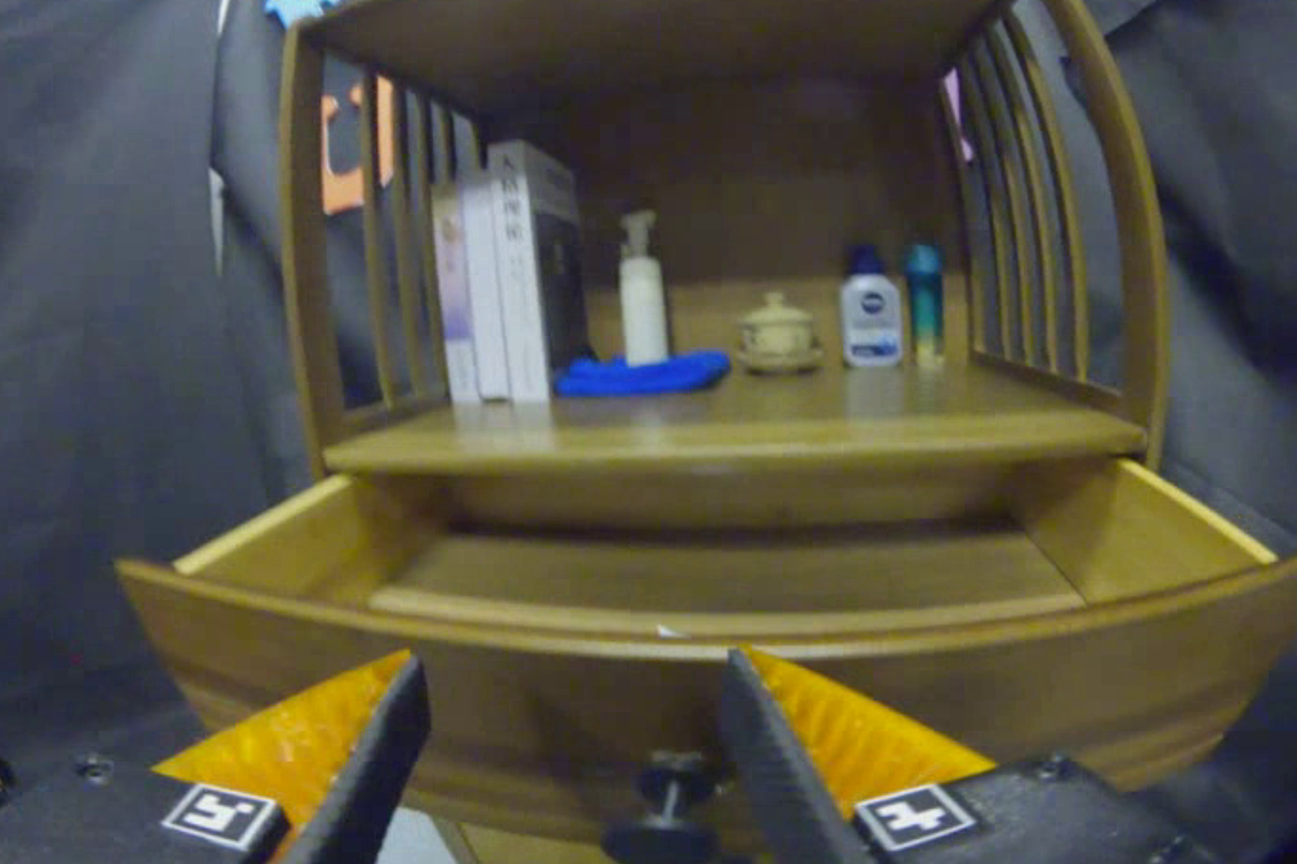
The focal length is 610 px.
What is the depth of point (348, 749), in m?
0.095
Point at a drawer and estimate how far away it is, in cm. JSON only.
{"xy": [1071, 618], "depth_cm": 12.9}
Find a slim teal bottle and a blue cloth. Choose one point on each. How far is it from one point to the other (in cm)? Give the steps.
Slim teal bottle: at (920, 266), depth ~ 50.8 cm
Blue cloth: at (692, 371), depth ~ 53.0 cm
Difference in the image plane ~ 25.7 cm
Depth difference = 53.0 - 50.8 = 2.2 cm
Total distance = sqrt(difference in the image plane**2 + depth difference**2) = sqrt(25.7**2 + 2.2**2) = 25.8 cm
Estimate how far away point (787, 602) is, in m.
0.351
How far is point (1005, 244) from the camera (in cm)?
44.6
